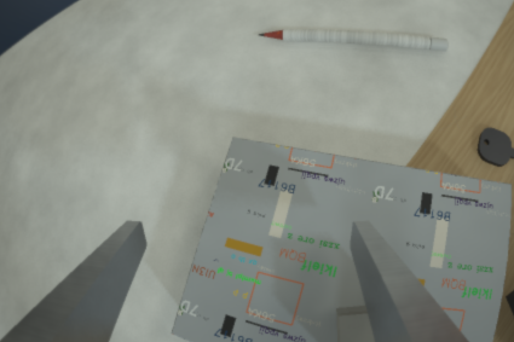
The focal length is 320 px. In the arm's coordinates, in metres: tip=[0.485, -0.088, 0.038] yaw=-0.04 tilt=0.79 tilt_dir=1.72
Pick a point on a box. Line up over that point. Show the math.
Box: at (301, 254)
Going straight down, the gripper lands at: (261, 244)
Offset right in the picture ~ 0.018 m
Offset up in the picture ~ -0.005 m
Picture right, in the arm's axes = (cos(yaw), sin(yaw)) = (cos(-0.04), sin(-0.04)) = (0.999, -0.040)
Picture up, in the arm's axes = (-sin(yaw), cos(yaw)) = (0.040, 0.999)
Move = offset right * picture right + offset up * picture up = 0.018 * (0.999, -0.040) + (-0.005) * (0.040, 0.999) = (0.018, -0.006) m
New position = tip + move = (0.485, -0.088) + (0.018, -0.006) = (0.503, -0.094) m
Distance to move = sqrt(0.018**2 + (-0.006)**2) = 0.019 m
Lined up already (within 0.02 m)? 0.019 < 0.02, so yes
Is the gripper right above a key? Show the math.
Key: at (503, 150)
Going straight down, the gripper lands at: (261, 244)
Offset right in the picture ~ 0.146 m
Offset up in the picture ~ 0.044 m
Picture right, in the arm's axes = (cos(yaw), sin(yaw)) = (cos(-0.04), sin(-0.04)) = (0.999, -0.040)
Picture up, in the arm's axes = (-sin(yaw), cos(yaw)) = (0.040, 0.999)
Move = offset right * picture right + offset up * picture up = 0.146 * (0.999, -0.040) + 0.044 * (0.040, 0.999) = (0.148, 0.038) m
New position = tip + move = (0.485, -0.088) + (0.148, 0.038) = (0.633, -0.050) m
Distance to move = sqrt(0.148**2 + 0.038**2) = 0.153 m
Lined up (within 0.02 m)? 0.153 >= 0.02, so no
